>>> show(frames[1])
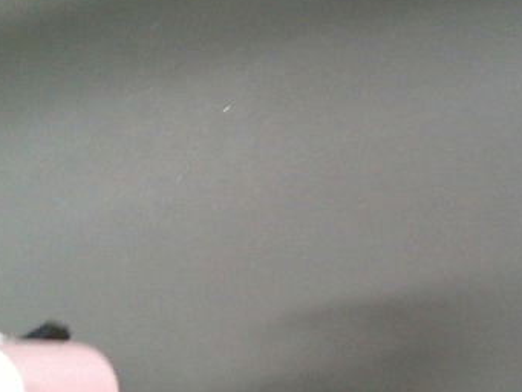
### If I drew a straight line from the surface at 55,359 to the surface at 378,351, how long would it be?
34.8 cm.

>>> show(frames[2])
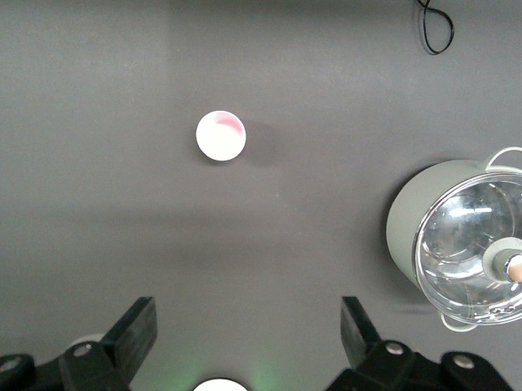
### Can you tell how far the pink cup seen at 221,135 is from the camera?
56.0 cm.

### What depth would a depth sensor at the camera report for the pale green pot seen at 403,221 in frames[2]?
52.1 cm.

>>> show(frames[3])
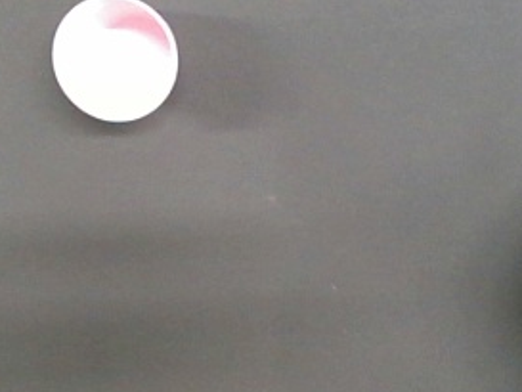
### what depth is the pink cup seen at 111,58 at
51.9 cm.

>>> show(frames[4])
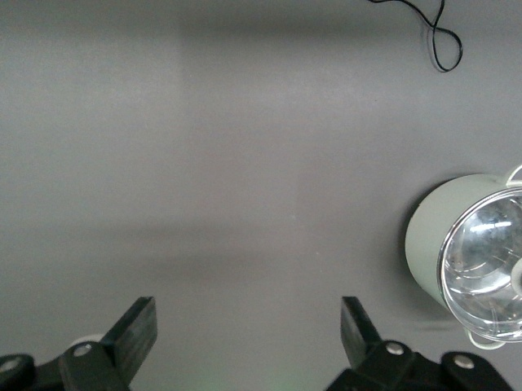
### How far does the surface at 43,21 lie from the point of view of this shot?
52.2 cm.

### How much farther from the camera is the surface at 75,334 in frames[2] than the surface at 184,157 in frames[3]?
11.9 cm.

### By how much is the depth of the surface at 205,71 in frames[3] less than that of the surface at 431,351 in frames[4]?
10.8 cm.

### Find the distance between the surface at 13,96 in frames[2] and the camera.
56.1 cm.

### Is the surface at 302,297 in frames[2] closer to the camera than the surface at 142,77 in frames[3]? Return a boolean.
False

